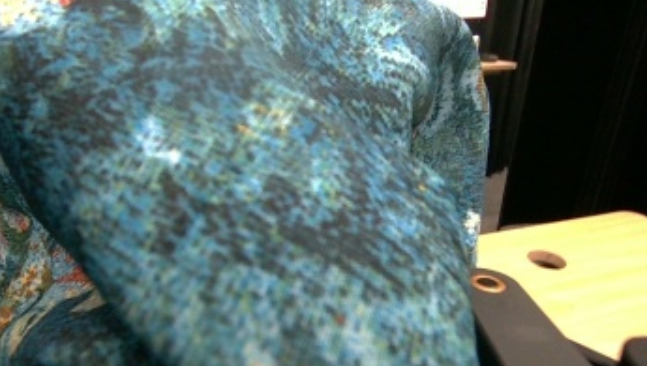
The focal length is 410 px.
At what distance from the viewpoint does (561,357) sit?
64 millimetres

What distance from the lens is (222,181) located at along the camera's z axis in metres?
0.061

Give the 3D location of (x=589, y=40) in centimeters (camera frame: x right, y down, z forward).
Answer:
(81.5, -43.7, 129.7)

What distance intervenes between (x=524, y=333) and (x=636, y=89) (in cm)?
163.1

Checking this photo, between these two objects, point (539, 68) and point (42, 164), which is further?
point (539, 68)

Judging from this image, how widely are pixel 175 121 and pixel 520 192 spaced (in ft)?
5.144

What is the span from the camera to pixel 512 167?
55.79 inches

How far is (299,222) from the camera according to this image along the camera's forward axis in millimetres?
61

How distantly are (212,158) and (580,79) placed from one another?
1.558 meters

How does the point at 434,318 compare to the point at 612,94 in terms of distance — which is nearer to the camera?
the point at 434,318

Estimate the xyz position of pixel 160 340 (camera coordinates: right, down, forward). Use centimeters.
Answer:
(-2.2, 2.2, 5.4)

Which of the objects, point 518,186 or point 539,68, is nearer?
point 539,68

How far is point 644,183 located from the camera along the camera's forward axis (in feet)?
4.557

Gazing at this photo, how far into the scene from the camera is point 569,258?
0.585 meters

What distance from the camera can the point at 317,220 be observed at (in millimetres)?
62

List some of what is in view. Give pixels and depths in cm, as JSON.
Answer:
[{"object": "cloth", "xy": [233, 205], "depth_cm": 6.0}]

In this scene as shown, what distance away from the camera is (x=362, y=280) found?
6.1cm

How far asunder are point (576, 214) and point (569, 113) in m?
0.405
